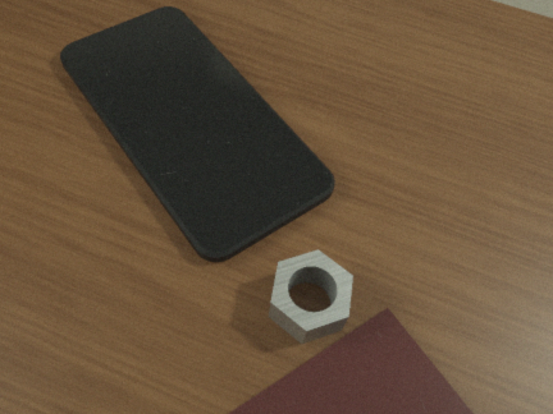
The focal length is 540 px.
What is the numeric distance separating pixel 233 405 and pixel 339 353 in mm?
48

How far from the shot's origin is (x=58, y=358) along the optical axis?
217mm

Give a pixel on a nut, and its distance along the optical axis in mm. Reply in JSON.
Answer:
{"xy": [316, 275], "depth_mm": 234}

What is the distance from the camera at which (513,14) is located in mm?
352

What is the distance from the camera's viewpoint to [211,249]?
0.238m

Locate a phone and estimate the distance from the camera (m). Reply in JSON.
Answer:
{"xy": [197, 132], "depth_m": 0.273}

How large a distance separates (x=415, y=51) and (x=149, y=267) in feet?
0.673

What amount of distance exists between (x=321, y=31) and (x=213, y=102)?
94mm

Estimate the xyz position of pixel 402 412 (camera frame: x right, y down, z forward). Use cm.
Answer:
(5.0, 8.1, 21.3)

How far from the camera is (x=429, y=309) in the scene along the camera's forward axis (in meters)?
0.239

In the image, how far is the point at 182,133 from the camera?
272mm

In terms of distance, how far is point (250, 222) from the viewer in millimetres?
247

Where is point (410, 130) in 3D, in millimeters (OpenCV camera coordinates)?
(72, -41, 294)

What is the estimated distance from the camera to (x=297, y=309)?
0.217 m

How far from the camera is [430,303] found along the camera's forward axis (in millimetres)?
241
